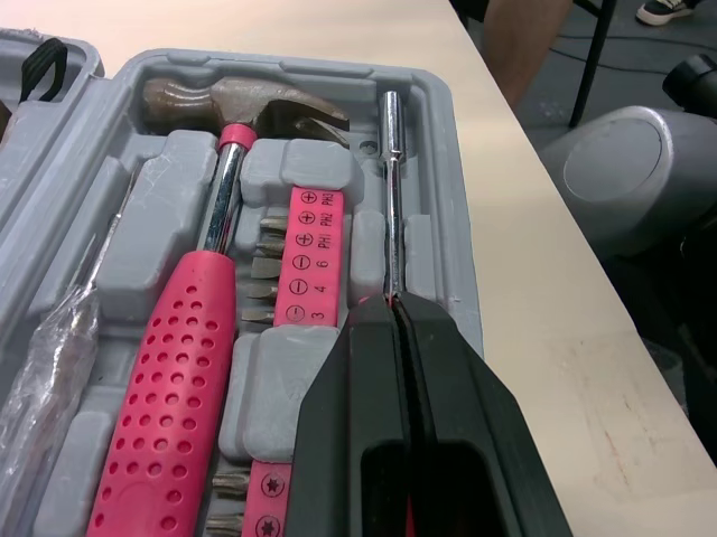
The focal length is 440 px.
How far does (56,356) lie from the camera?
0.10 meters

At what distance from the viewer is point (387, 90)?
0.15 m

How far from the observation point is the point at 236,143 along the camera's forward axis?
13.5 centimetres

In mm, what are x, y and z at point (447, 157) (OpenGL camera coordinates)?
(28, 35, -134)

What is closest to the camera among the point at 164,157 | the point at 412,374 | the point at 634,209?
the point at 412,374

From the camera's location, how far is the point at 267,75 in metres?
0.15

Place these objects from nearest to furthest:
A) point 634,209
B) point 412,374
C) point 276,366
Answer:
point 412,374 < point 276,366 < point 634,209

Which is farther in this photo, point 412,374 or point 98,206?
point 98,206

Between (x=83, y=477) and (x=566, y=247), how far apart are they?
0.14m

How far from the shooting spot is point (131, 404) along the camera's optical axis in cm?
9.3

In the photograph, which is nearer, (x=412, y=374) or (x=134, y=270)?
(x=412, y=374)

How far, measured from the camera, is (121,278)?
0.349 ft

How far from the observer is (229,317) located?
10.6cm

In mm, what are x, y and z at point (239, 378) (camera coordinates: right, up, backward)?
(-26, -24, -100)

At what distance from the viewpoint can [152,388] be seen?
9.4 centimetres

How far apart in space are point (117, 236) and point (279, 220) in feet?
0.14

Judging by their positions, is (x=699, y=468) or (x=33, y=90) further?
(x=33, y=90)

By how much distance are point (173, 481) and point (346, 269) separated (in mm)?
63

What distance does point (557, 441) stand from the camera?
4.11 inches

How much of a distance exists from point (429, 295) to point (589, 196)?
215 millimetres

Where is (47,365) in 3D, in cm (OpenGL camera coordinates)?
(-6.7, -2.0, -9.5)

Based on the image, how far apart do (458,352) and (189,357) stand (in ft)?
0.20

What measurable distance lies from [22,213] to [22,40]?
0.09 m
